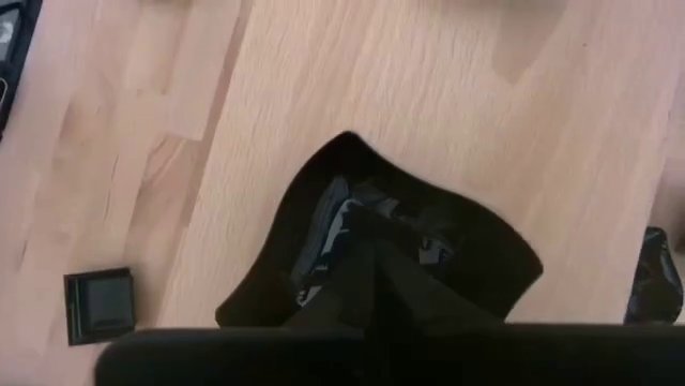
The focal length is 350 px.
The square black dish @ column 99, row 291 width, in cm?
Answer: Something like 5.5 cm.
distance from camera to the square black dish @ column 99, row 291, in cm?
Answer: 30.4 cm or so.
